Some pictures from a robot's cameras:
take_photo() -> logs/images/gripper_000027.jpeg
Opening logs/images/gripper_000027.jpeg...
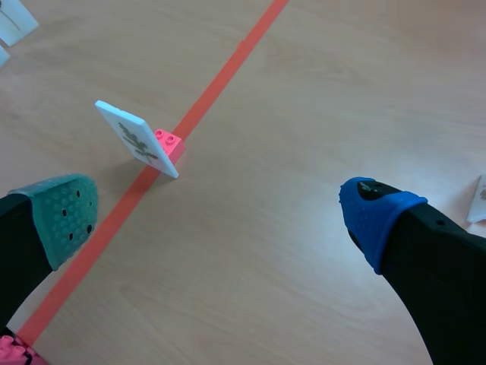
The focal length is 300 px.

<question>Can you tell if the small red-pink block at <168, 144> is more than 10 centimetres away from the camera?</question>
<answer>yes</answer>
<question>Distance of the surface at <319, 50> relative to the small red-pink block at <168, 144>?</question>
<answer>about 23.1 centimetres</answer>
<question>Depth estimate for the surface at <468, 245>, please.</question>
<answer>about 6.2 centimetres</answer>
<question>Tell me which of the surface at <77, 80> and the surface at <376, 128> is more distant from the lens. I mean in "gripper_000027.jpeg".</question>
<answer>the surface at <77, 80></answer>
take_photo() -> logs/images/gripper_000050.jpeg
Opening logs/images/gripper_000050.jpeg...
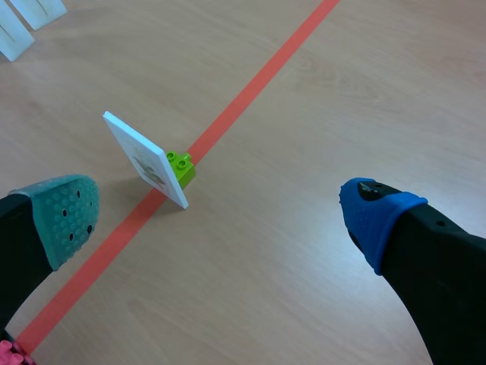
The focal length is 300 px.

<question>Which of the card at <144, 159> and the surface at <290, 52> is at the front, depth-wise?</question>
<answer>the card at <144, 159></answer>
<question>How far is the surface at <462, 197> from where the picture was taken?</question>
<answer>about 29.0 centimetres</answer>
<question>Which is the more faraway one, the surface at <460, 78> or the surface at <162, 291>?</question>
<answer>the surface at <460, 78></answer>
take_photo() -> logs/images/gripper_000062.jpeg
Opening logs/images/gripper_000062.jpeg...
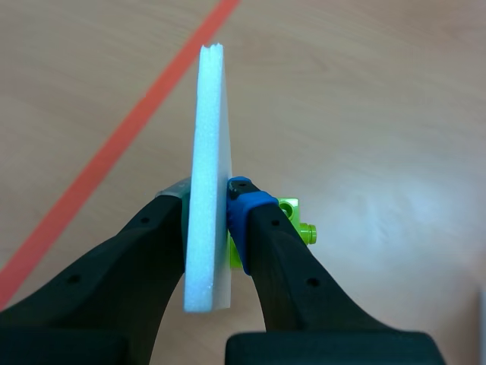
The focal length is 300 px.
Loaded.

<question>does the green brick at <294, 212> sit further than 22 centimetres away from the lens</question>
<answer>no</answer>
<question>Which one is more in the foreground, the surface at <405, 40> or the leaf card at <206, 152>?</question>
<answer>the leaf card at <206, 152></answer>
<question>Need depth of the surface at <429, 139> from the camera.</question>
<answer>about 23.7 centimetres</answer>
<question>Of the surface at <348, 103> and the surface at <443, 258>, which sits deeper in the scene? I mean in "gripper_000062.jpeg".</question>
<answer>the surface at <348, 103></answer>
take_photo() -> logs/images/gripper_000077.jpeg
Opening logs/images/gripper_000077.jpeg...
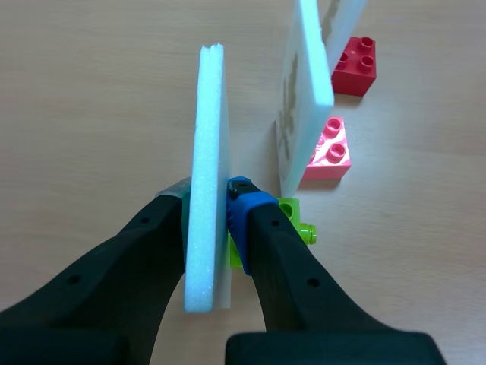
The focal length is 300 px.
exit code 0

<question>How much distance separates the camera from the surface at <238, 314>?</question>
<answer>about 15.5 centimetres</answer>
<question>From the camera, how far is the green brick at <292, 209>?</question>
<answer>about 13.5 centimetres</answer>
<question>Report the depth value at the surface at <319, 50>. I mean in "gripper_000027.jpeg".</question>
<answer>about 38.3 centimetres</answer>
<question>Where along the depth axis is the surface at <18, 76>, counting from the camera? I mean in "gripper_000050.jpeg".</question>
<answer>about 39.3 centimetres</answer>
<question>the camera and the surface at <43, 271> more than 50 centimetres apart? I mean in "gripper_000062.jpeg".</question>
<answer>no</answer>
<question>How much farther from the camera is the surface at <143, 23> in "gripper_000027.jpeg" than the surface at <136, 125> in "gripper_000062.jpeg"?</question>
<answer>18.7 centimetres</answer>
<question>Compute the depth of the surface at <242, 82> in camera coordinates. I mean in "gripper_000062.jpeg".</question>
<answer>about 27.0 centimetres</answer>
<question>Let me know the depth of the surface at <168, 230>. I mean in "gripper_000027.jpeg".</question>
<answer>about 29.6 centimetres</answer>
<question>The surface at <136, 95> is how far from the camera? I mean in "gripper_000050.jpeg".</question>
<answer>about 36.9 centimetres</answer>
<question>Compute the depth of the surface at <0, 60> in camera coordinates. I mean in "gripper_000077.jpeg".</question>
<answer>about 21.3 centimetres</answer>
